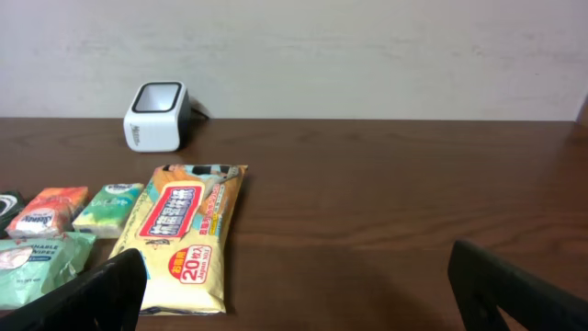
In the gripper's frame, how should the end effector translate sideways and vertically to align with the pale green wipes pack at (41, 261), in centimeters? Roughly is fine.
Left by 22 cm; down by 11 cm
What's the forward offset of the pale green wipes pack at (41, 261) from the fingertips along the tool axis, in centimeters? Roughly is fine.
13 cm
